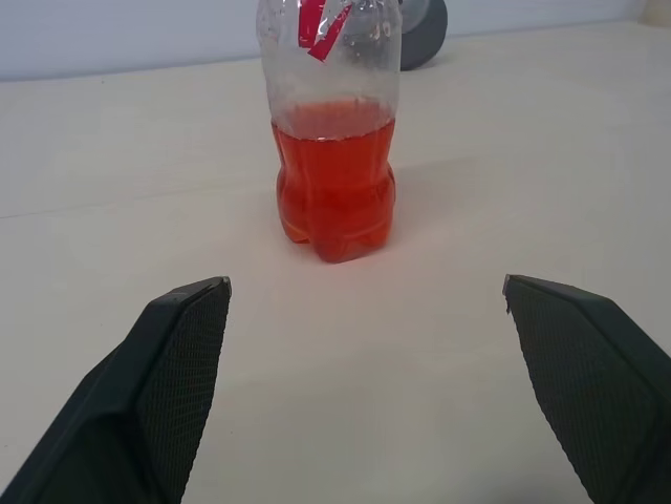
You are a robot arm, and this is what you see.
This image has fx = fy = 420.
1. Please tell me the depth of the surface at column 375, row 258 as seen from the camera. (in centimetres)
23.0
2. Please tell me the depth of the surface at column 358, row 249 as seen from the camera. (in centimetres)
21.6
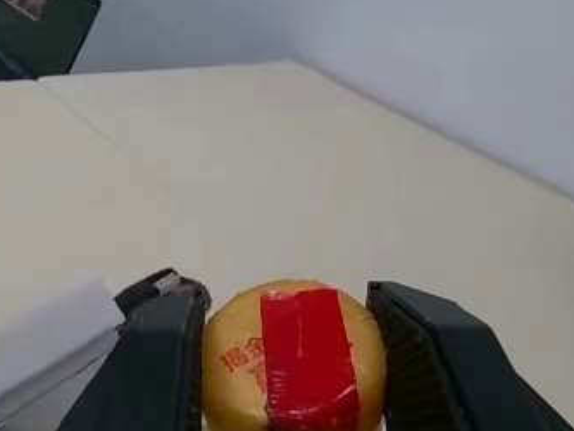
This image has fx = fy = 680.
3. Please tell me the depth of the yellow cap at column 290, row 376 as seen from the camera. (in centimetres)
8.3
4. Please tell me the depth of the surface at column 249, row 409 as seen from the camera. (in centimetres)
8.0
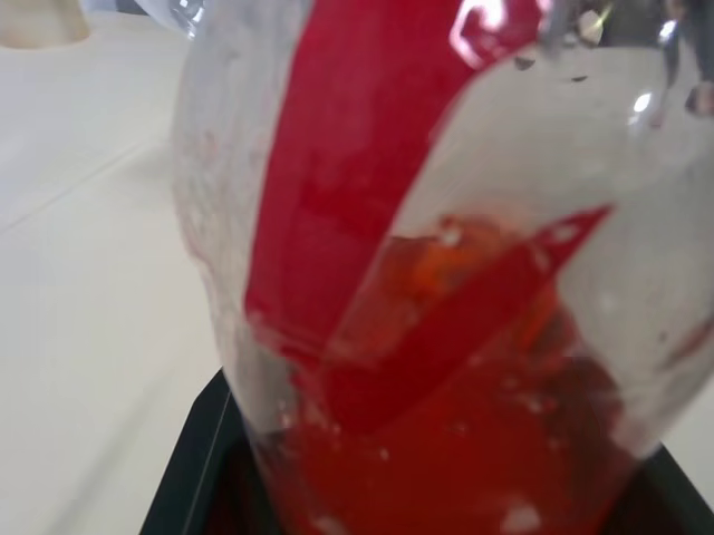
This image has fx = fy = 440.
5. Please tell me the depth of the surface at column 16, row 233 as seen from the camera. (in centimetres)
24.9
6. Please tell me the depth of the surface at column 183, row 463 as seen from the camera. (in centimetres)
6.2
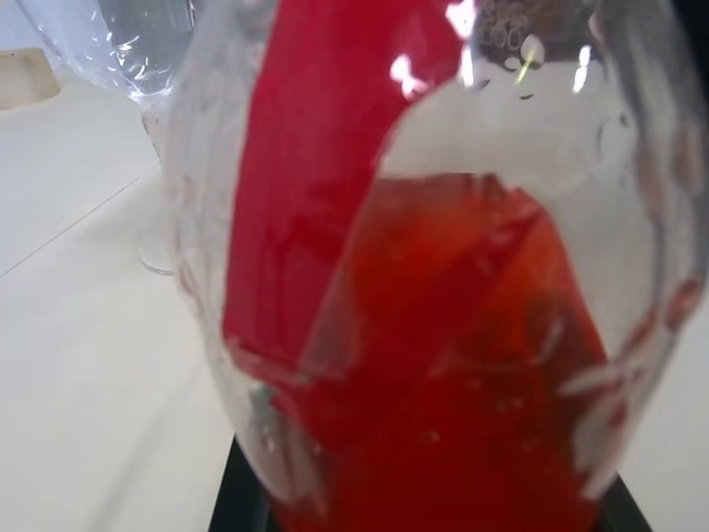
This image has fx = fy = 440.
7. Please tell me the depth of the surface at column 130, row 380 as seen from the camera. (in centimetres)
18.6
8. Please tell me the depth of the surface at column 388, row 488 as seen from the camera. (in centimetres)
6.4
